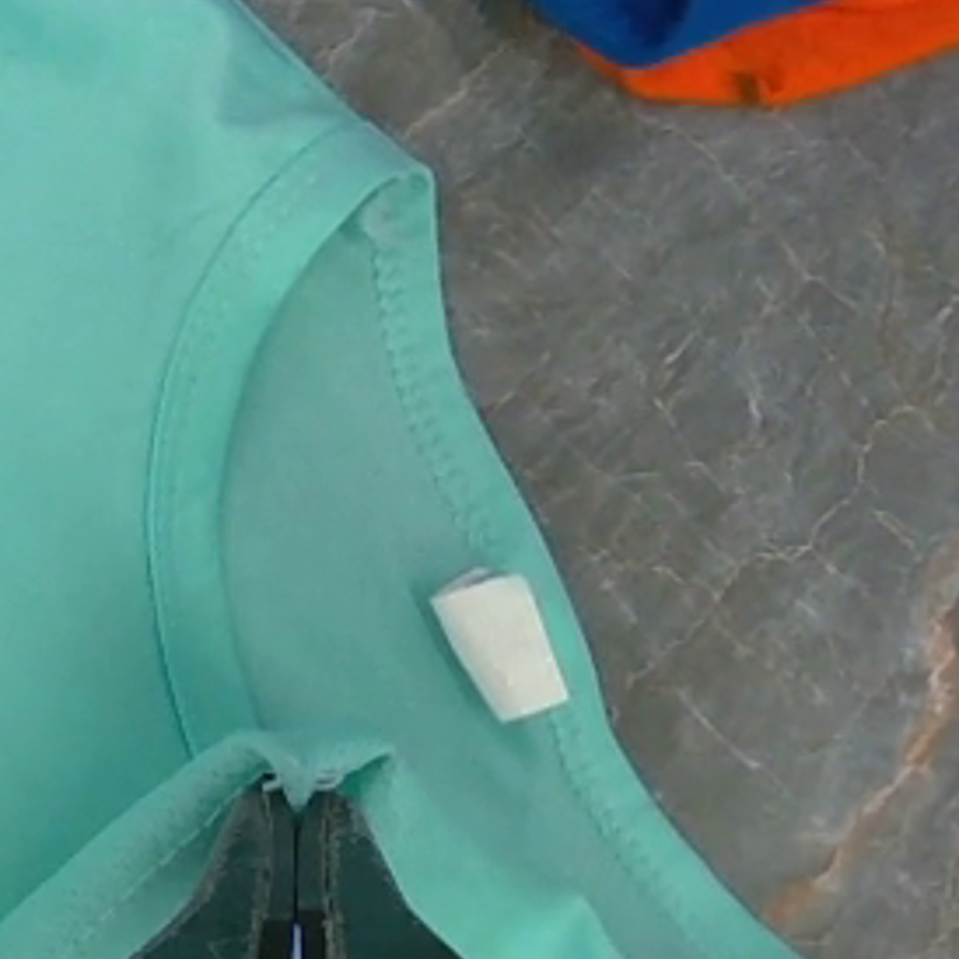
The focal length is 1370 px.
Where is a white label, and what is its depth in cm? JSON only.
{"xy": [498, 645], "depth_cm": 24.8}
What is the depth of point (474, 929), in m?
0.236
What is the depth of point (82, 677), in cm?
24.8
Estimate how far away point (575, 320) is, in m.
0.268
